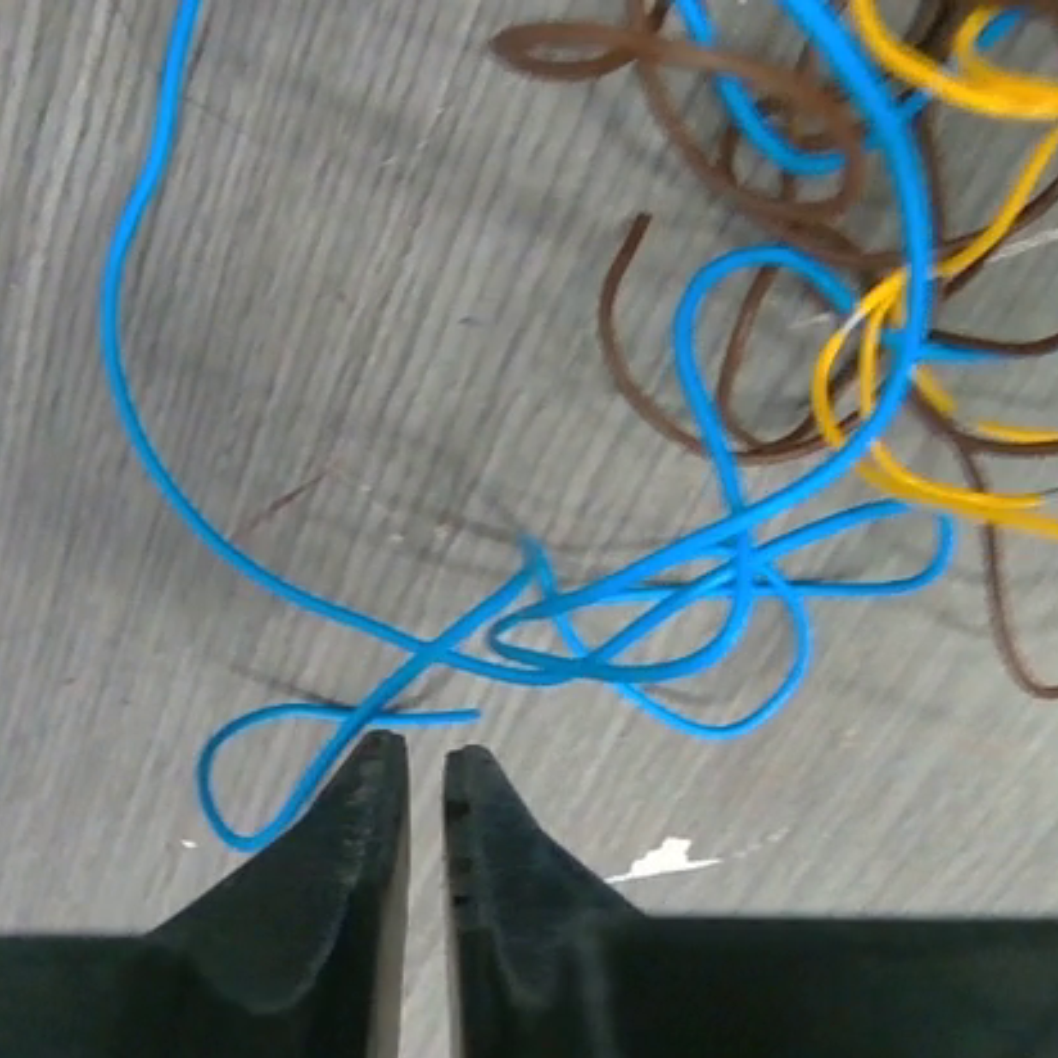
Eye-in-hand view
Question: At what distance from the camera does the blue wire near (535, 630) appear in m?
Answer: From the lens, the blue wire near (535, 630) is about 0.172 m away.

